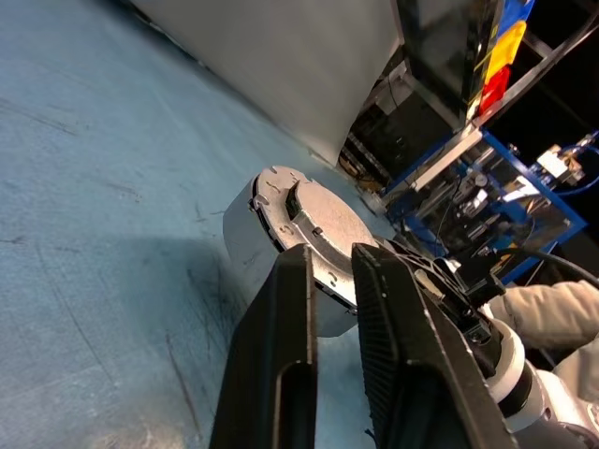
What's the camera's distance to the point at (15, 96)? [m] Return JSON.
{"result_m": 0.190}
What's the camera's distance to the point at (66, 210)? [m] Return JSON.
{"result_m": 0.159}
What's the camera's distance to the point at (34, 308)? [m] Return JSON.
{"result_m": 0.118}
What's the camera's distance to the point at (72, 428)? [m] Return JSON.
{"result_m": 0.103}
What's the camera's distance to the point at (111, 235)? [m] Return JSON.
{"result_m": 0.171}
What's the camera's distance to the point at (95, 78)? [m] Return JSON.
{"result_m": 0.286}
